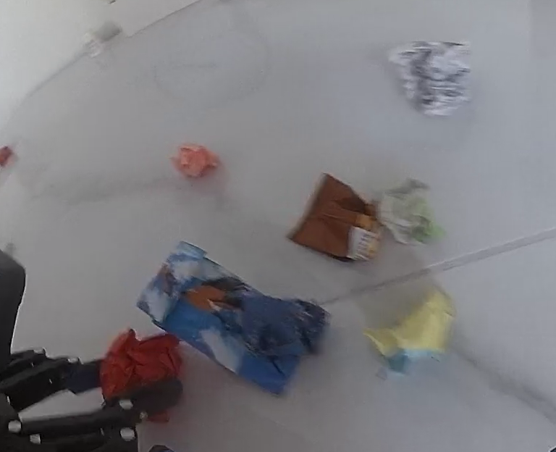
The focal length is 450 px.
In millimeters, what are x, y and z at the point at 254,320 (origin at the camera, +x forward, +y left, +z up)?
(241, 13, -51)

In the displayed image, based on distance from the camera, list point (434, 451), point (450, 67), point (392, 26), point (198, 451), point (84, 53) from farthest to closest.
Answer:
1. point (84, 53)
2. point (392, 26)
3. point (450, 67)
4. point (198, 451)
5. point (434, 451)

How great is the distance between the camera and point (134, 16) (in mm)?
767

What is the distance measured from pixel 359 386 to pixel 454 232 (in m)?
0.112

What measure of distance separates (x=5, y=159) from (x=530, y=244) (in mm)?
826

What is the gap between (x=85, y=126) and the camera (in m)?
0.604

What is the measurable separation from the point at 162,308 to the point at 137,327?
0.088 metres

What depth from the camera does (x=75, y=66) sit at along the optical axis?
0.854 meters

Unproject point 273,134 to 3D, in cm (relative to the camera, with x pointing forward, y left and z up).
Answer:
(39.2, 0.6, 8.1)

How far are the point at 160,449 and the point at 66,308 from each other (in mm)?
324

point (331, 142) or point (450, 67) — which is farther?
point (331, 142)

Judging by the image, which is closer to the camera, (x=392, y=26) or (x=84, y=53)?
(x=392, y=26)

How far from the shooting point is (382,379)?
0.224m

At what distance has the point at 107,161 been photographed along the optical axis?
50.1 cm

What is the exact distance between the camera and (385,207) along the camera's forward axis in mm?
257

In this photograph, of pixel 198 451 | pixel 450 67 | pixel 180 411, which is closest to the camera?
pixel 198 451

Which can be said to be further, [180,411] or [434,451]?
[180,411]

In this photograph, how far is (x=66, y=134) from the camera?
0.624 m

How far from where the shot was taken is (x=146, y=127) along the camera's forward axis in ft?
1.660

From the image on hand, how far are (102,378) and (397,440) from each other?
0.573 feet

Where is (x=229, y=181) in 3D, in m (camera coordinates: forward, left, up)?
(0.376, 0.041, 0.038)

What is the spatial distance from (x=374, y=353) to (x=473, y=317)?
2.33 inches

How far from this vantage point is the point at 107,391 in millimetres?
238
